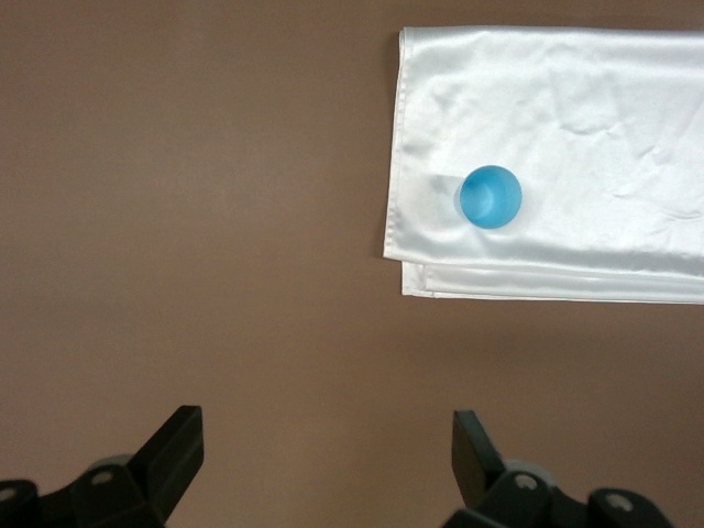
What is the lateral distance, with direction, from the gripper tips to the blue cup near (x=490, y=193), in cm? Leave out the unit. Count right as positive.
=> +17.1
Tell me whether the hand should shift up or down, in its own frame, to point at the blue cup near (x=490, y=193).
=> up
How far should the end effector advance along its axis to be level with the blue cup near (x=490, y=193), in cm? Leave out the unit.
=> 35.9
